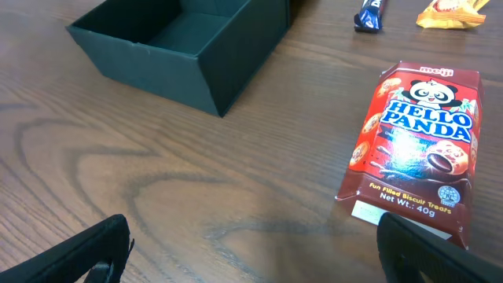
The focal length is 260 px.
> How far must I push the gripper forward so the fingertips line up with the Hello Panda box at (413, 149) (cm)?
8.3 cm
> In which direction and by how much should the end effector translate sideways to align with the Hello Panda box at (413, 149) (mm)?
111 mm to the right
